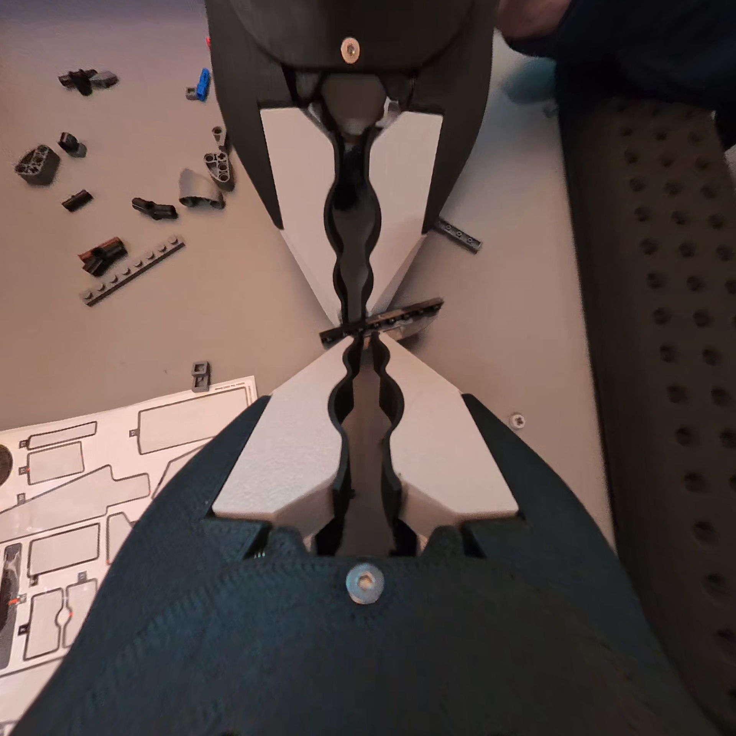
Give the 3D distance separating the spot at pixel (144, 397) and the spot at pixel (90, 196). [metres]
I'd say 0.135m.
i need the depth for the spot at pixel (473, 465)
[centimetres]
7.3cm.
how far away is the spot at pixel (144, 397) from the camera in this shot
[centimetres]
Around 16.8cm.
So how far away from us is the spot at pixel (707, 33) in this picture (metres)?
Looks like 0.179m.
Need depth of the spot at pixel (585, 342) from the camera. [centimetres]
18.7cm or so.
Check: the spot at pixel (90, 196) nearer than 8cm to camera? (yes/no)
no
